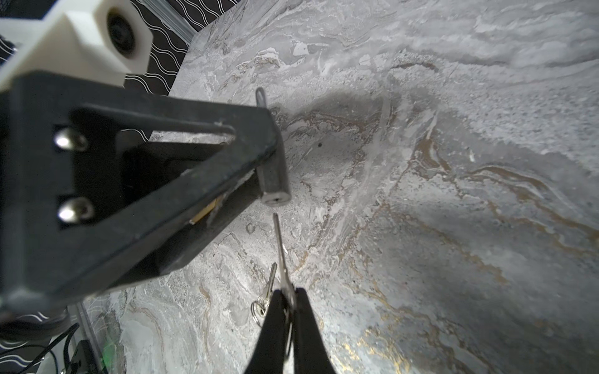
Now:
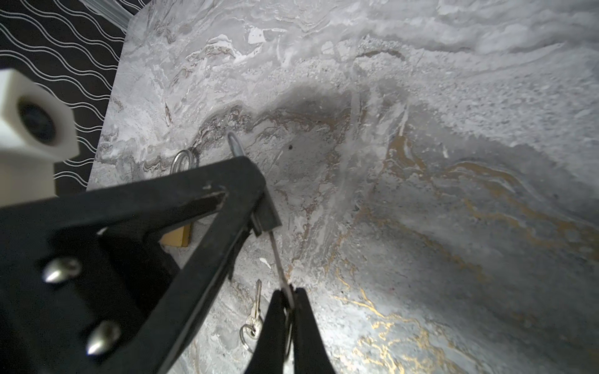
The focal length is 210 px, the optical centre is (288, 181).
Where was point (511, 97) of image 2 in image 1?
[545, 108]
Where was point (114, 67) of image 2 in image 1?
[175, 73]
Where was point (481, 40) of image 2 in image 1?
[517, 55]
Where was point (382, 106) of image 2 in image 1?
[412, 112]
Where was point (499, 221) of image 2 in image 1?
[525, 225]
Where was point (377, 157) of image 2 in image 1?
[402, 157]
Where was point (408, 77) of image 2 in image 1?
[440, 87]
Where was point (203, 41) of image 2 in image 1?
[253, 53]
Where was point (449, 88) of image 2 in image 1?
[481, 98]
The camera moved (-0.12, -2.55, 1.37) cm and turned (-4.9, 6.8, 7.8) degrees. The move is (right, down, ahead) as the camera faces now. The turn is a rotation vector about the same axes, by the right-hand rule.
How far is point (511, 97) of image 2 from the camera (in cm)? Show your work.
Match in image 1: (545, 108)
Lens distortion: small
Without the rotation = (545, 108) rotated by (4.9, -6.8, -7.8) degrees = (487, 67)
Disparity in y = 67 - 97 = -30 px
Pixels from centre = 67 - 181 = -114 px
Depth = (focal length × move down - pixels from centre × move ahead) / disparity = (210 × (-2.55) - (-114) × 1.37) / (-30) = (-535.5 - (-156.18)) / (-30) = -379.32 / (-30) = 12.6 cm
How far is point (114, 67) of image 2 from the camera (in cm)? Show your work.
Match in image 1: (175, 73)
Lens distortion: small, but non-square pixels can throw off triangulation
Estimated depth ≈ 57.2 cm
